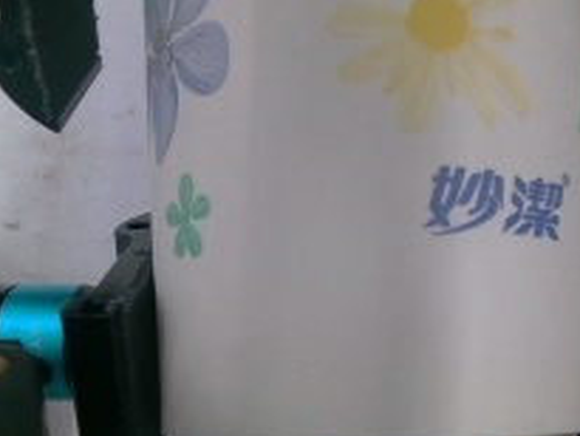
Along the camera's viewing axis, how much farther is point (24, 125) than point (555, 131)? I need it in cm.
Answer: by 14.4 centimeters
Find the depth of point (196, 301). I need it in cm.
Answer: Somewhere near 6.4 centimeters.
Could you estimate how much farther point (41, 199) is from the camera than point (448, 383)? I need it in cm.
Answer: Point (41, 199) sits 13.9 centimeters further back.
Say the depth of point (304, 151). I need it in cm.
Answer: Depth: 5.7 centimeters.
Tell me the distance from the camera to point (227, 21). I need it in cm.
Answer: The camera is 6.0 centimeters from point (227, 21).
